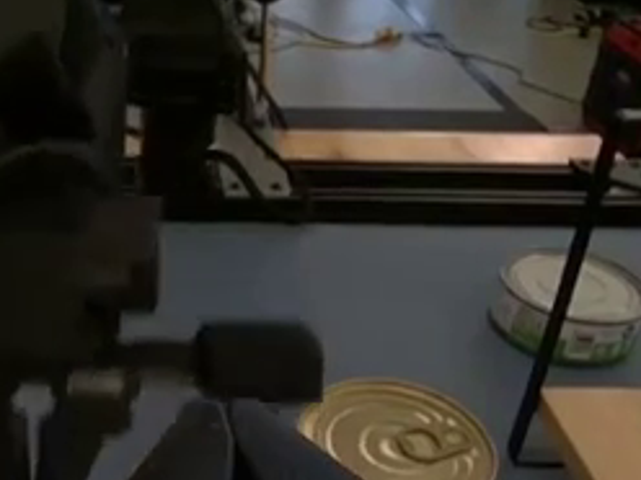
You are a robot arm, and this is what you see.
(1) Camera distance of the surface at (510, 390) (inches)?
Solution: 19.6 inches
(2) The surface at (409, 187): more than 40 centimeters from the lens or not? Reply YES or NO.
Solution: YES
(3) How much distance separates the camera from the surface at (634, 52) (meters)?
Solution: 3.554 meters
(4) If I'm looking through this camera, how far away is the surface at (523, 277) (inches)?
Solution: 21.4 inches
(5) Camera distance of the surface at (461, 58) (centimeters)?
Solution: 402.1 centimeters
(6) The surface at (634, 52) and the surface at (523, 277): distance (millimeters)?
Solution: 3267 millimeters
